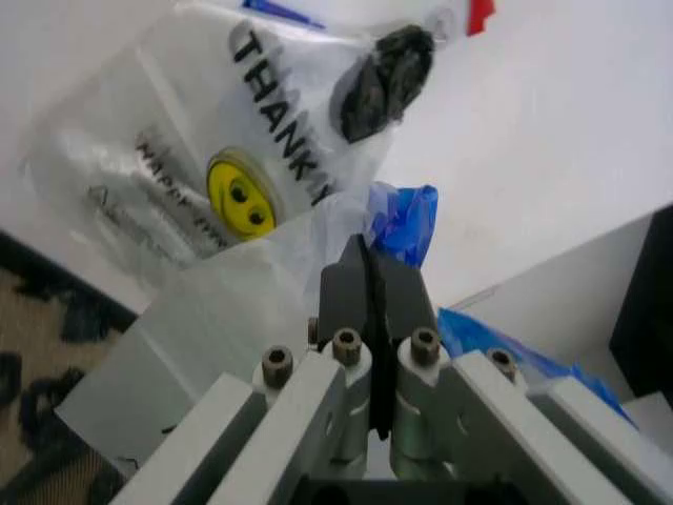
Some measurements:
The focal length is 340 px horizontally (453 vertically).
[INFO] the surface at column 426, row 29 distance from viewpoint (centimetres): 37.7
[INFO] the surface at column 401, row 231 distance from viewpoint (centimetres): 13.6
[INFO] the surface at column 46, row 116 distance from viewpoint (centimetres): 33.4
